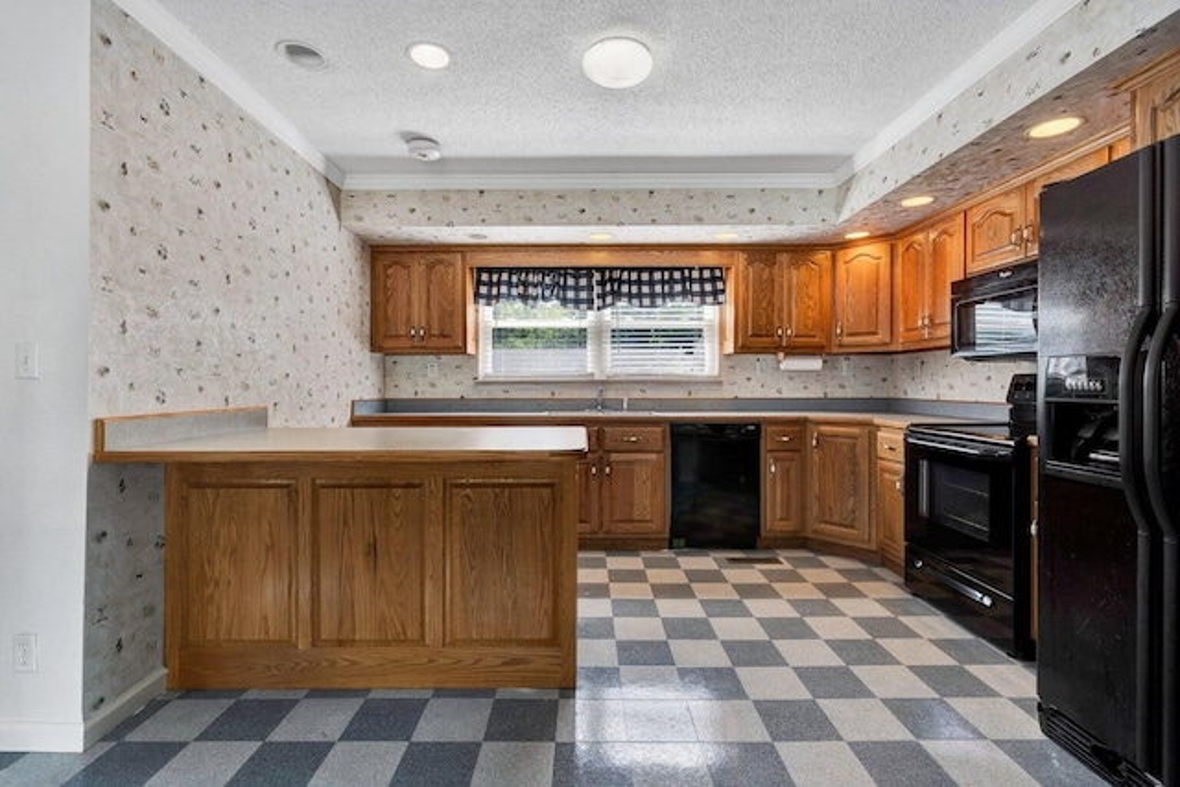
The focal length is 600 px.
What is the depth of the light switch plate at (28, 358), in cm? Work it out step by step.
Edge pixels: (27, 341), (27, 379)
True size ≈ 11.9 cm
Size in the image = 379 - 341 = 38 px
Depth = focal length × true size / size in the image = 600 × 11.9 / 38 = 187.9 cm
